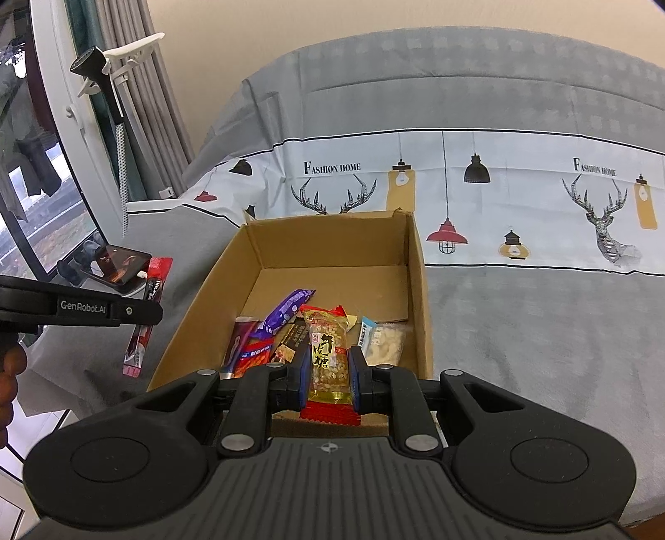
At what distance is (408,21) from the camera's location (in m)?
0.592

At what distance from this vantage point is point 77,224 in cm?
193.7

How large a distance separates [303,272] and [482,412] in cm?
49.0

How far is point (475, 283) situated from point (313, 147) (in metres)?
0.446

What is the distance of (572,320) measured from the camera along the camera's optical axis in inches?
14.74

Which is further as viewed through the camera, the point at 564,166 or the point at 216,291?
the point at 564,166

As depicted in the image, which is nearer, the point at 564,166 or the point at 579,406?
the point at 579,406

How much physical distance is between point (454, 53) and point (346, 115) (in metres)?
0.291

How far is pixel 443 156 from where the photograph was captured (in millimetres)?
604

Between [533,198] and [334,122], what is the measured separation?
0.461 m

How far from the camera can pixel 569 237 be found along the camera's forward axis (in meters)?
0.495

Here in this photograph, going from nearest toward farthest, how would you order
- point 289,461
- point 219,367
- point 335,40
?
1. point 289,461
2. point 219,367
3. point 335,40

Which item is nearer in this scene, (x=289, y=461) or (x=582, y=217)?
(x=289, y=461)

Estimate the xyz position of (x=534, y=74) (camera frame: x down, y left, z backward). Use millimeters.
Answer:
(-431, -439, -475)

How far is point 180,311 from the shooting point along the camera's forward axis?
43.4cm

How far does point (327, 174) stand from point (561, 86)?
23.15 inches

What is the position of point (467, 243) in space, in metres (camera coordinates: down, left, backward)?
(-0.052, -0.256, -0.558)

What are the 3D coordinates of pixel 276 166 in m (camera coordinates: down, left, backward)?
(-0.245, 0.131, -0.703)

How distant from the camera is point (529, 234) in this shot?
0.528m

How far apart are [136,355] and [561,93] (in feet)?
2.740

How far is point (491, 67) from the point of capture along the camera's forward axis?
50.8 centimetres

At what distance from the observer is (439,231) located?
58.3 cm

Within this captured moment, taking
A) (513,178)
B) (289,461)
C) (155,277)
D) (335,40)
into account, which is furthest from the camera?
(335,40)
